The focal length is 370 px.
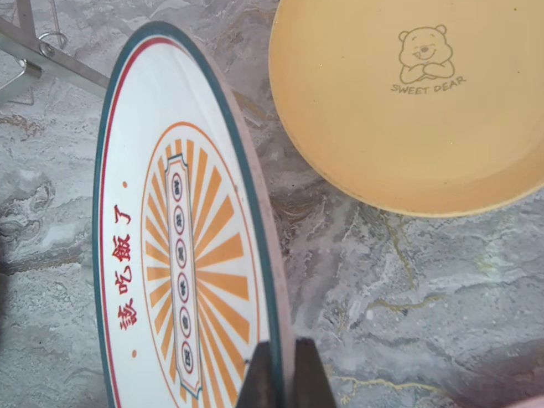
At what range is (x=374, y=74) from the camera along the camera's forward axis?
24.4 centimetres

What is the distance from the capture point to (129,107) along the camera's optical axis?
0.569 ft

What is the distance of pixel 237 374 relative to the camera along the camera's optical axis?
0.13 m

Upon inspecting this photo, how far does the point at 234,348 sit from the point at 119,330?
10.2cm

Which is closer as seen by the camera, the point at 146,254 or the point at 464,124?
the point at 146,254

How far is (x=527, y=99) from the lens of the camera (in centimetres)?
21.1

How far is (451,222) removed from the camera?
23.1cm

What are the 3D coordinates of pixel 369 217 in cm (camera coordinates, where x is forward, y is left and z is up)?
(24.6, -6.5, -0.7)

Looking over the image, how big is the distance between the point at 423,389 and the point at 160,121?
0.20m

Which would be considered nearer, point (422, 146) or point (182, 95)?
point (182, 95)

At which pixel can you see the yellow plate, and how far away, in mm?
(449,50), 230 mm

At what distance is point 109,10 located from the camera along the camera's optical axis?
0.33m

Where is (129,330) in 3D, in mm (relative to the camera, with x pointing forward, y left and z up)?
(201, 71, -58)

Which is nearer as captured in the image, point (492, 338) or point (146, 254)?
point (146, 254)

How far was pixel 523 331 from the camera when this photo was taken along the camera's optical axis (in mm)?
217

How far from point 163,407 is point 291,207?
132 mm

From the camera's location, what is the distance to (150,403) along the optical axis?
18.6cm

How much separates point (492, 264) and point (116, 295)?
21.3cm
